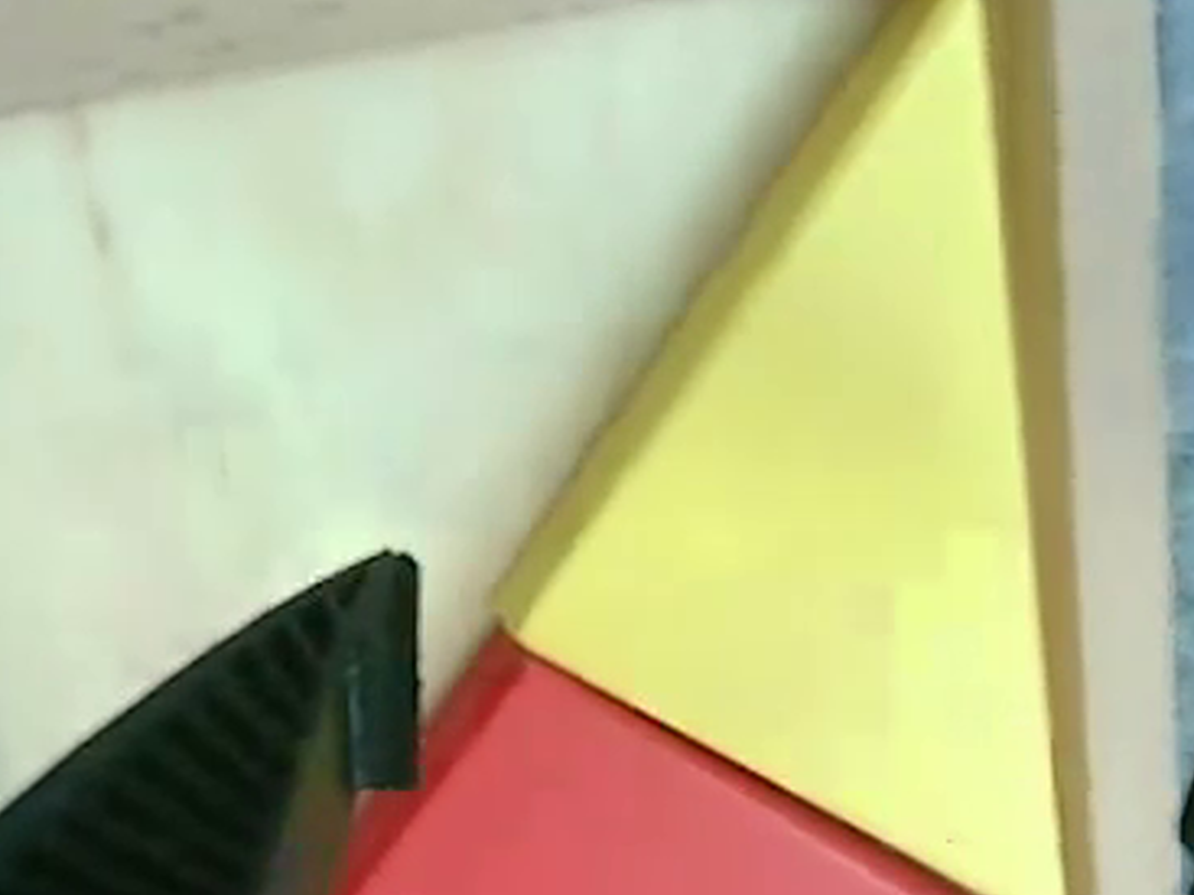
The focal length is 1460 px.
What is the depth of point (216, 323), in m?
0.122
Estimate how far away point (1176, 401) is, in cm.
14.5
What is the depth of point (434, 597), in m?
0.132
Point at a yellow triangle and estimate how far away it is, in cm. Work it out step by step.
Position in the image: (785, 558)
Opposite edges: (566, 490), (1022, 447)
Size in the image = √((1022 − 566)² + (490 − 447)²) = 458 px
True size ≈ 4.1 cm
Depth = focal length × true size ÷ size in the image = 1460 × 4.1 ÷ 458 = 13.1 cm
